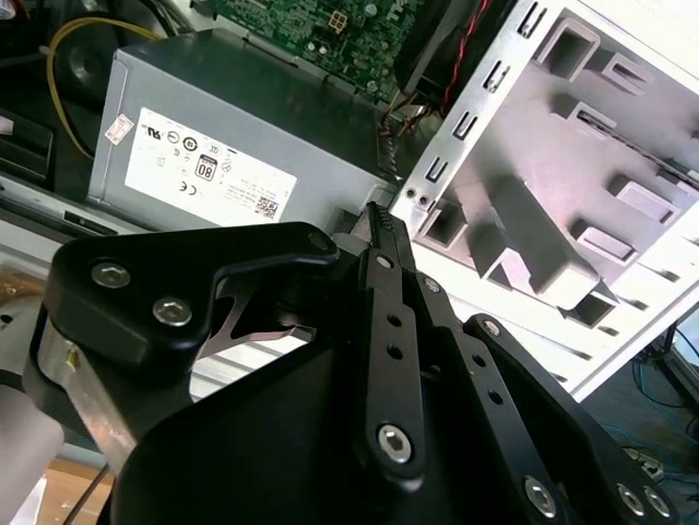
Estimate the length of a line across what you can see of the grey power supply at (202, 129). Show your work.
Real size ≈ 15.1 cm
Edge pixels: (101, 129), (375, 130)
Size in the image = √((375 − 101)² + (130 − 129)²) = 274 px
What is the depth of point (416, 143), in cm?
27.2
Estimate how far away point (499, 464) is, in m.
0.07
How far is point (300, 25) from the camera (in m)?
0.30
